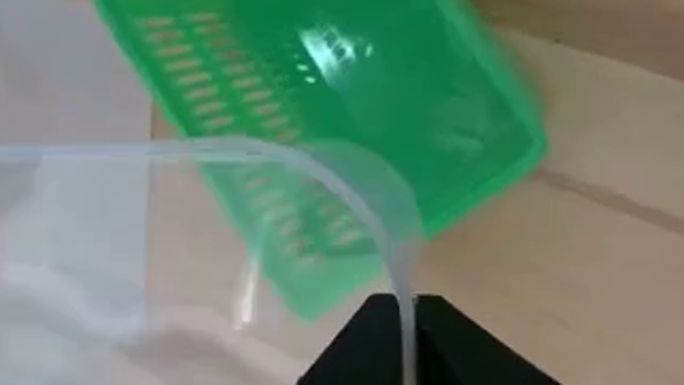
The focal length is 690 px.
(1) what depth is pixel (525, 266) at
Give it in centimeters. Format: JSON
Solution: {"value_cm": 26.1}
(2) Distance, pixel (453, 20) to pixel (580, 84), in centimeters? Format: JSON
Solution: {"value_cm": 6.4}
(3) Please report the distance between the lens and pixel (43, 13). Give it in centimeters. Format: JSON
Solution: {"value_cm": 38.4}
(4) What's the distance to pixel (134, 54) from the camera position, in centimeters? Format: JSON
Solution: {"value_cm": 26.4}
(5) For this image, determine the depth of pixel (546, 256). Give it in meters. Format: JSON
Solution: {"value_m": 0.256}
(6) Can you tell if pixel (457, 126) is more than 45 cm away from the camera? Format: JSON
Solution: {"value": false}
